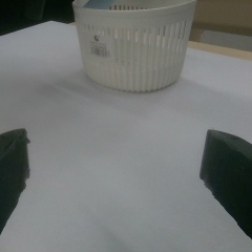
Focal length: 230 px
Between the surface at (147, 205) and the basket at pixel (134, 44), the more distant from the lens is the basket at pixel (134, 44).
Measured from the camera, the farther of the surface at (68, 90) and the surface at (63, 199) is the surface at (68, 90).
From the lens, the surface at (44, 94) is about 0.306 metres away.
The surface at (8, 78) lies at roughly 0.347 metres from the camera.
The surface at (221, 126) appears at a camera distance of 0.255 metres.
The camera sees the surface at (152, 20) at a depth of 0.247 metres.
